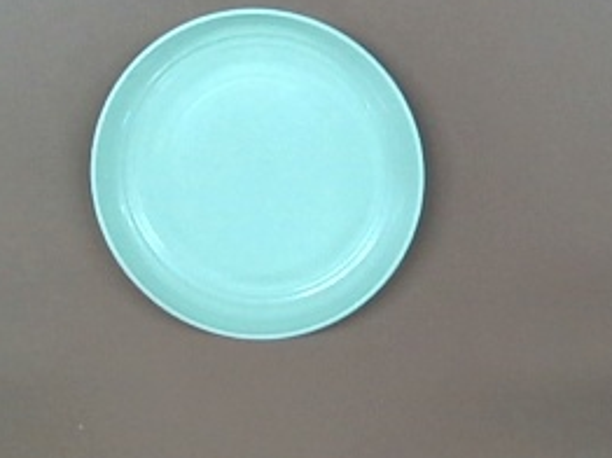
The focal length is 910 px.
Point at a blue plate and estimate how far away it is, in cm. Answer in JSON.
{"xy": [253, 150], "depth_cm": 55.6}
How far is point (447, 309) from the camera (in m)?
0.577
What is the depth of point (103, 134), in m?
0.537
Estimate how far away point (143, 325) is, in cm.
58.5
